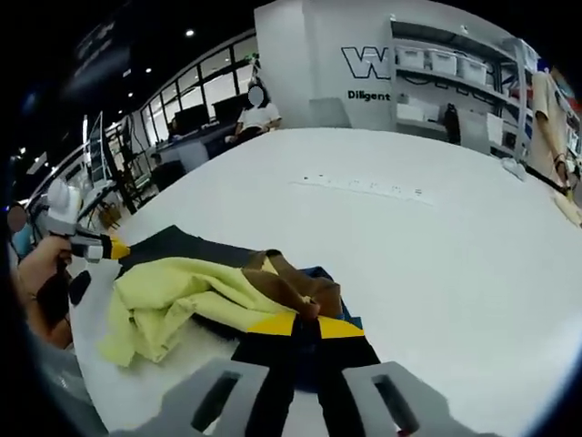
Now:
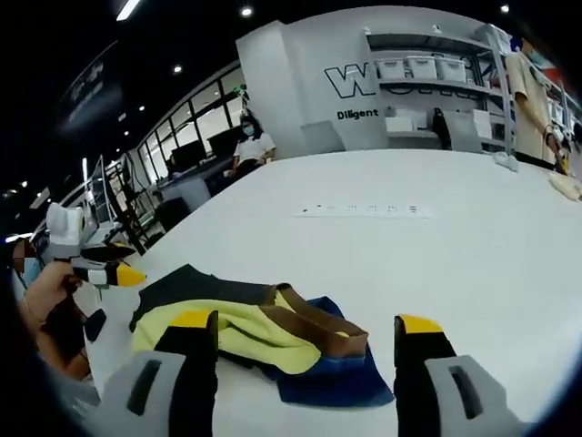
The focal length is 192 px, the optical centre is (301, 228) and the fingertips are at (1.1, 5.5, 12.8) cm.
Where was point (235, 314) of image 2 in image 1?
[217, 276]
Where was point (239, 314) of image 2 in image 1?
[220, 276]
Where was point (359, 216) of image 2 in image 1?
[361, 191]
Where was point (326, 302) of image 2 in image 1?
[320, 273]
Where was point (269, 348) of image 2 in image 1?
[248, 314]
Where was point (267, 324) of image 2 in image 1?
[247, 288]
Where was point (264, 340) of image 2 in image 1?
[243, 305]
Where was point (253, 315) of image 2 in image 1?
[234, 278]
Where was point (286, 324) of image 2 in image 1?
[268, 290]
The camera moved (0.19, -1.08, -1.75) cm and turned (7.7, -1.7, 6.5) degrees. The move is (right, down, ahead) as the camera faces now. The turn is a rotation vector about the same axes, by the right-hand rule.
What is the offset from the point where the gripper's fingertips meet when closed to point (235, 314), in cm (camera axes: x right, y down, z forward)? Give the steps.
In image 1: (217, 276)
Lens distortion: too large to triangulate
Depth ~ 17.4 cm
Right of the camera ~ -6.7 cm
Down from the camera ~ 8.8 cm
Offset = (right, down, depth) - fingertips = (-6.7, 8.8, 17.4) - (1.1, 5.5, 12.8) = (-7.8, 3.3, 4.6) cm
Between the fingers? no
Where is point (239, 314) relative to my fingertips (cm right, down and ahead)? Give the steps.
In image 1: (220, 276)
Lens distortion: too large to triangulate
Depth ~ 17.3 cm
Right of the camera ~ -6.3 cm
Down from the camera ~ 8.7 cm
Offset = (right, down, depth) - fingertips = (-6.3, 8.7, 17.3) - (1.1, 5.5, 12.8) = (-7.4, 3.2, 4.5) cm
Between the fingers? no
